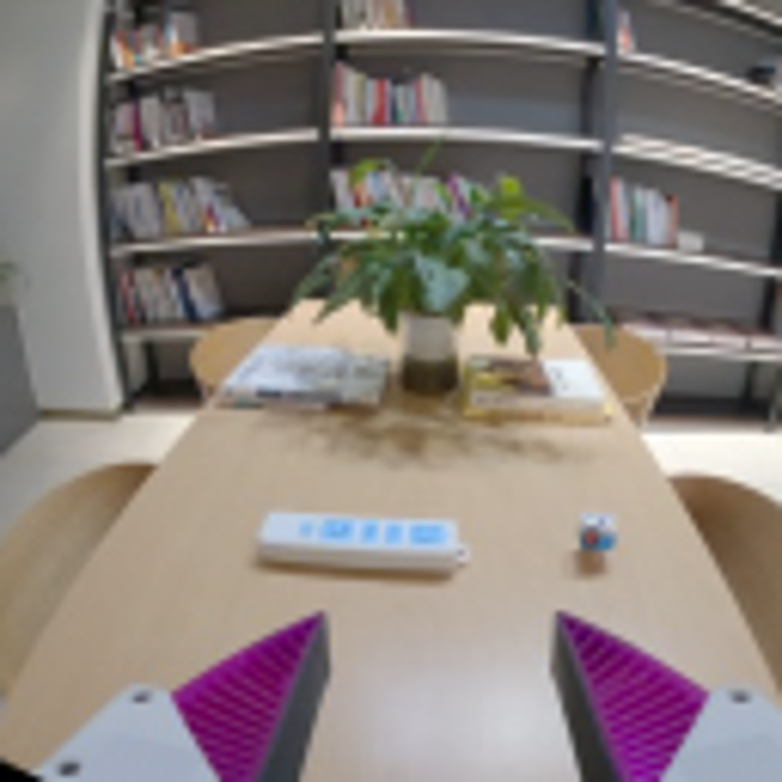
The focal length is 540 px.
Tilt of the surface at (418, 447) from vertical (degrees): 90 degrees
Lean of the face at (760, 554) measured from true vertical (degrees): 24 degrees
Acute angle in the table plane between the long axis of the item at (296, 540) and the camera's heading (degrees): 84 degrees
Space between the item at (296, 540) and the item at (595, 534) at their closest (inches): 4.4 inches
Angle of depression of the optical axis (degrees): 25 degrees
